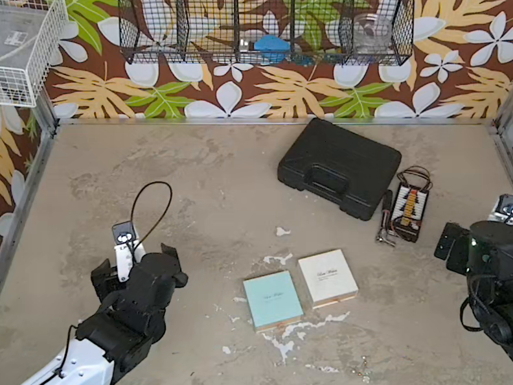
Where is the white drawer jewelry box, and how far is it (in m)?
(328, 276), 0.924 m
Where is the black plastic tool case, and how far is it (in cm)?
(353, 171), 106.4 cm
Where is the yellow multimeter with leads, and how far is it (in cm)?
(410, 201), 106.0 cm
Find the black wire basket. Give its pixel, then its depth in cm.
(196, 12), 100.1 cm
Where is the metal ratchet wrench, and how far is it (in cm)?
(385, 235), 100.3 cm
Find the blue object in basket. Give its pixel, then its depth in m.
(272, 48), 0.956 m
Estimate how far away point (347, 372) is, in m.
0.85
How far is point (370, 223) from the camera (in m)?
1.03
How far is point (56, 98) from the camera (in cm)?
121.9
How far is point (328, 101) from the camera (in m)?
1.23
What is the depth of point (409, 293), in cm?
94.0
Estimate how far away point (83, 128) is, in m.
1.25
